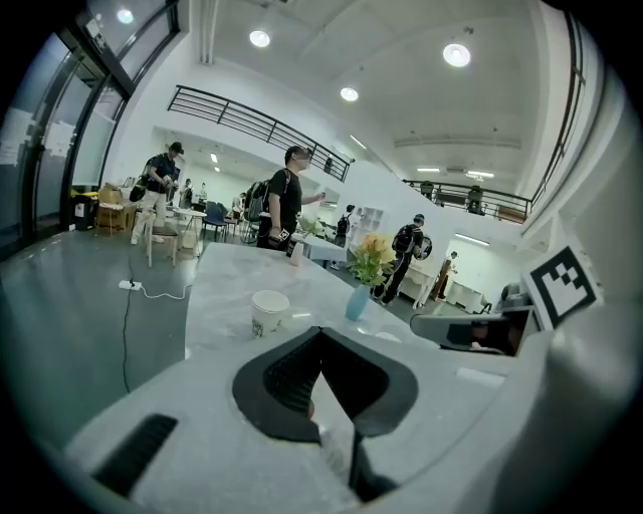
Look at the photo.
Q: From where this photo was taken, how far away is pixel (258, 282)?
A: Looks like 0.51 meters.
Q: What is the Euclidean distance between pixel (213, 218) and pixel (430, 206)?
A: That's roughly 4.83 meters.
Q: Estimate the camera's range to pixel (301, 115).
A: Approximately 3.81 meters.
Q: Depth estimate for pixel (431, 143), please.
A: Pixel (431, 143) sits about 4.58 meters away.
